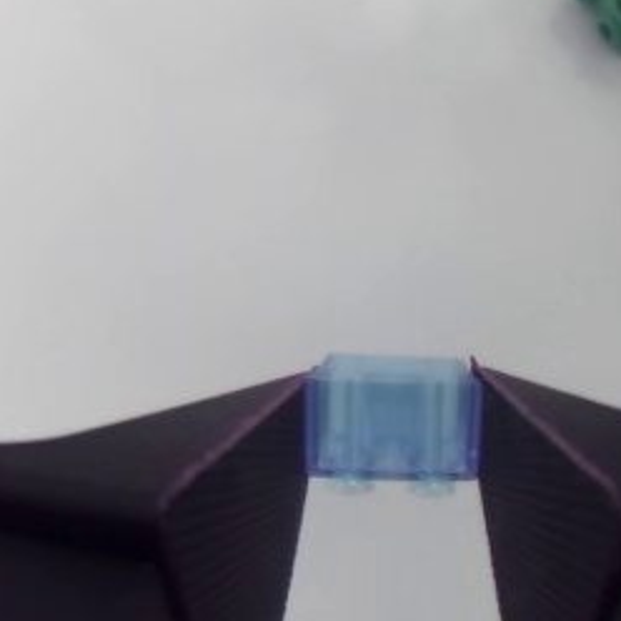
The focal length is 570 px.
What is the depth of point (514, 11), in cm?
16.5
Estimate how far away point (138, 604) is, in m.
0.034
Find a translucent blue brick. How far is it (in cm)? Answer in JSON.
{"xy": [391, 404], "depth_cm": 9.5}
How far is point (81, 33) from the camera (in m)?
0.170
